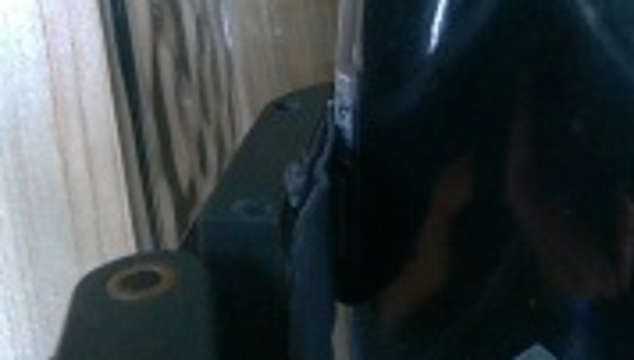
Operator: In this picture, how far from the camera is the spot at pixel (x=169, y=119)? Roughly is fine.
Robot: 18 cm
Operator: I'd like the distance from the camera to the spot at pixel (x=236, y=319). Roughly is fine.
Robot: 7 cm
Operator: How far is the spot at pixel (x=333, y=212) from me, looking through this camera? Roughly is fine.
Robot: 8 cm
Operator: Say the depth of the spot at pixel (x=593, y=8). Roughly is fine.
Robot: 7 cm
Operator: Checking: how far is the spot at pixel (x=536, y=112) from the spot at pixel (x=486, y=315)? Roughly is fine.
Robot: 2 cm
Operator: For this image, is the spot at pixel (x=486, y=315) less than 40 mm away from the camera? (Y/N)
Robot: N
